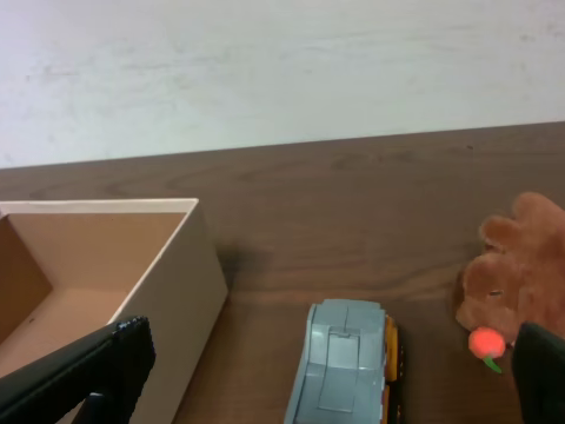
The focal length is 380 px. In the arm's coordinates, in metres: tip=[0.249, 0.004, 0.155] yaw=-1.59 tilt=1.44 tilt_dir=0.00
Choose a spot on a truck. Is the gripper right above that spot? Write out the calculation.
Truck: pixel (344, 371)
Going straight down, the gripper lands: below the picture
Offset right in the picture ≈ -0.005 m
Offset up in the picture ≈ 0.064 m
Picture right, in the arm's axes = (cos(yaw), sin(yaw)) = (cos(-1.59), sin(-1.59)) = (-0.019, -1.000)
Picture up, in the arm's axes = (-sin(yaw), cos(yaw)) = (1.000, -0.019)
Move = offset right × picture right + offset up × picture up = -0.005 × (-0.019, -1.000) + 0.064 × (1.000, -0.019) = (0.064, 0.004) m
New position = tip + move = (0.249, 0.004) + (0.064, 0.004) = (0.313, 0.008) m
Distance to move = √(0.064² + 0.004²) = 0.064 m
Lined up (within 0.02 m)? 0.064 ≥ 0.02, so no
